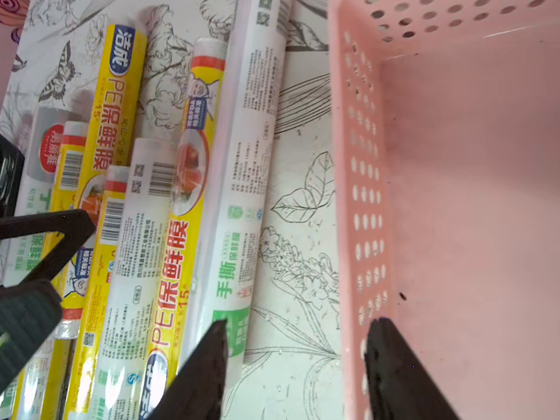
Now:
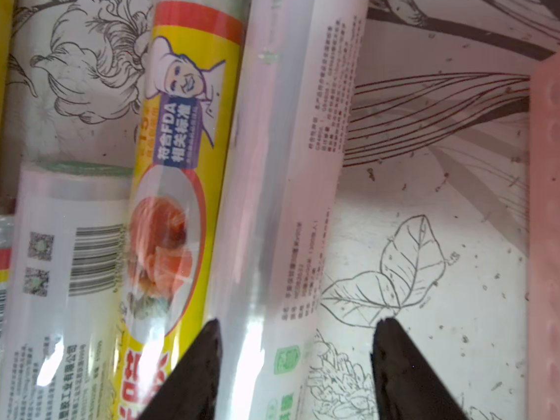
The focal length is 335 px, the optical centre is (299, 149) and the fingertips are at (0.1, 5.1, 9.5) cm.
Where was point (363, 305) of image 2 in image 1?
[297, 209]
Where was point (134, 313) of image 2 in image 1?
[174, 201]
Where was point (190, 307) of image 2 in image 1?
[200, 198]
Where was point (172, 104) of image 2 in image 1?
[194, 100]
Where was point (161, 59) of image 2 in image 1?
[191, 82]
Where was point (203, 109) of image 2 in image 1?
[207, 102]
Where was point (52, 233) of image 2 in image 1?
[143, 163]
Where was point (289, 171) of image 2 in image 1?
[234, 120]
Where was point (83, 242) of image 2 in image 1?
[156, 169]
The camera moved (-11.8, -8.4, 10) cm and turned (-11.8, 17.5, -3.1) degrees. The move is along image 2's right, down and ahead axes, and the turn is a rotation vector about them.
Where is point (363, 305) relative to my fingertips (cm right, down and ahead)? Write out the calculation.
In image 1: (297, 209)
Lens distortion: small
Without the rotation = (297, 209) rotated by (11.8, -17.5, 3.1) degrees = (190, 137)
Disparity in x = 190 - 363 = -173 px
Pixels from centre = 190 - 299 = -109 px
Depth = (focal length * move right - pixels from centre * move ahead) / disparity = (335 * (-11.8) - (-109) * 10) / (-173) = (-3953 - (-1090)) / (-173) = -2863 / (-173) = 16.5 cm
Right of the camera ~ 3.2 cm
Down from the camera ~ 7.2 cm
Offset = (right, down, depth) - fingertips = (3.2, 7.2, 16.5) - (0.1, 5.1, 9.5) = (3.1, 2.1, 7.0) cm
Between the fingers? no
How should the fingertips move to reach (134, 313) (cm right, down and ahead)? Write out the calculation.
In image 1: (174, 201)
Lens distortion: small
Without the rotation = (174, 201) rotated by (11.8, -17.5, 3.1) degrees = (38, 123)
Disparity in y = 123 - 313 = -190 px
Pixels from centre = 123 - 149 = -26 px
Depth = (focal length * move down - pixels from centre * move ahead) / disparity = (335 * (-8.4) - (-26) * 10) / (-190) = (-2814 - (-260)) / (-190) = -2554 / (-190) = 13.4 cm
Right of the camera ~ -6.6 cm
Down from the camera ~ 6.1 cm
Offset = (right, down, depth) - fingertips = (-6.6, 6.1, 13.4) - (0.1, 5.1, 9.5) = (-6.7, 1.0, 3.9) cm
Between the fingers? no
